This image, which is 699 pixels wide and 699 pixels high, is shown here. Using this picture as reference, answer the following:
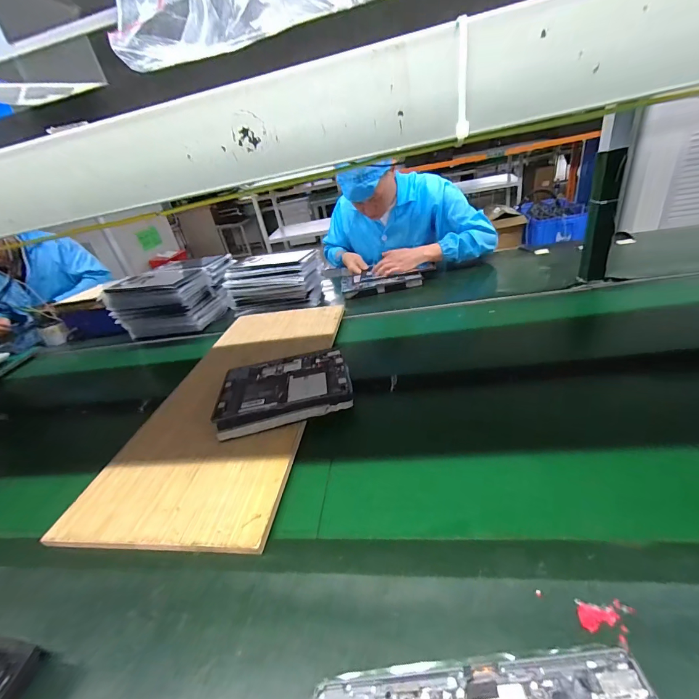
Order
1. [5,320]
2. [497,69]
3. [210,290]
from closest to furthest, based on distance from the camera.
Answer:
1. [497,69]
2. [210,290]
3. [5,320]

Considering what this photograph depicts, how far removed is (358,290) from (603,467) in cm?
78.5

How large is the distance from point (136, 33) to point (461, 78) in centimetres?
26.7

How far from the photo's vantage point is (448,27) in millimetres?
171

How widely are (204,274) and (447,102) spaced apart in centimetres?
107.9

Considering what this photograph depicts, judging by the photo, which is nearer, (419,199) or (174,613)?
(174,613)

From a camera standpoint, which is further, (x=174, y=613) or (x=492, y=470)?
(x=492, y=470)

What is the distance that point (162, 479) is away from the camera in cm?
55.5

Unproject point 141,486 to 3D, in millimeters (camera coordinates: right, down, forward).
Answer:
(-332, 219, 553)

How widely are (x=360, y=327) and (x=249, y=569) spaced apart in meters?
0.625

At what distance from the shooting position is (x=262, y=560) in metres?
0.434

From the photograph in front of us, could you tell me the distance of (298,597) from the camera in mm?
391

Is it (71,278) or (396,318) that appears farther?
(71,278)

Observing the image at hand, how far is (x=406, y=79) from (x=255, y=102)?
0.083 m

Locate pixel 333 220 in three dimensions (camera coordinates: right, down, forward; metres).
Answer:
(-0.064, -0.506, 1.356)

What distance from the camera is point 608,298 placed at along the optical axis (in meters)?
0.863

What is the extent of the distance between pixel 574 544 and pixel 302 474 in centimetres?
35.6

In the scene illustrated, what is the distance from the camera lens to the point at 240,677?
345mm

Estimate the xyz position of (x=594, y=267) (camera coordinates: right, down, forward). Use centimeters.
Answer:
(59.9, -20.0, 84.6)

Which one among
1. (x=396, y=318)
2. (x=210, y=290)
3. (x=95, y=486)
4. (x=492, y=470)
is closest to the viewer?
(x=492, y=470)

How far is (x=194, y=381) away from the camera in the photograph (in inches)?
30.80

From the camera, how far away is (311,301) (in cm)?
109.0

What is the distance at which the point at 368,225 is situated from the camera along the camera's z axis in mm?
1281
